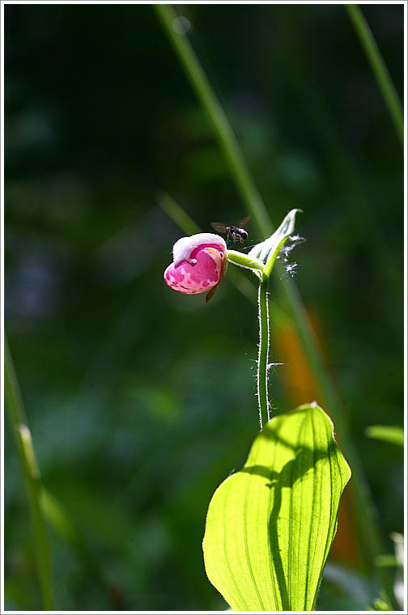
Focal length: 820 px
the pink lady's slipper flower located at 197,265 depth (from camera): 256 millimeters
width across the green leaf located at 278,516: 38 millimeters
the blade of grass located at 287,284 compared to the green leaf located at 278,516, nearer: the green leaf
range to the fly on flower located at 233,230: 311 millimeters
